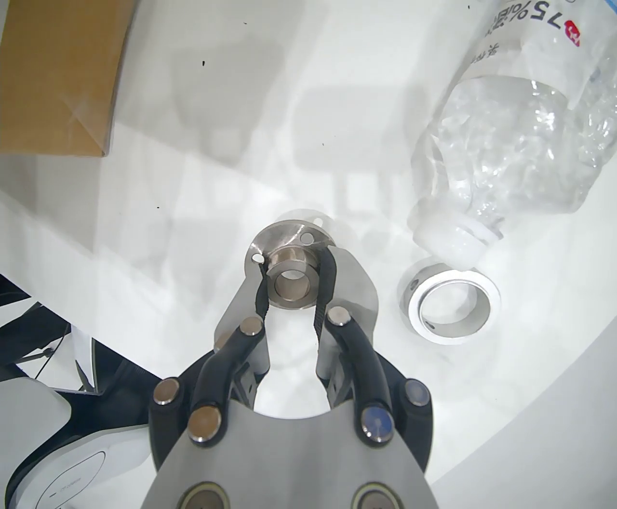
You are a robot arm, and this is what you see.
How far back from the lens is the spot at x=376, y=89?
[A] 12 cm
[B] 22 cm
A
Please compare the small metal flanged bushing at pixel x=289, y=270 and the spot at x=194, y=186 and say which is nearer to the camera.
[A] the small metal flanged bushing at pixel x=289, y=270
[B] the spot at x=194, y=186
A
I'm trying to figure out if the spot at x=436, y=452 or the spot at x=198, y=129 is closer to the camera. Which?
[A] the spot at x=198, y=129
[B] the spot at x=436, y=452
A
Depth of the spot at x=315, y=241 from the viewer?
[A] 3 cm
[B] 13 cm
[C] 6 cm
B
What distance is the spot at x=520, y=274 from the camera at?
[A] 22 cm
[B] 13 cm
B
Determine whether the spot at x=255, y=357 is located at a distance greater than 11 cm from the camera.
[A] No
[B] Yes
A
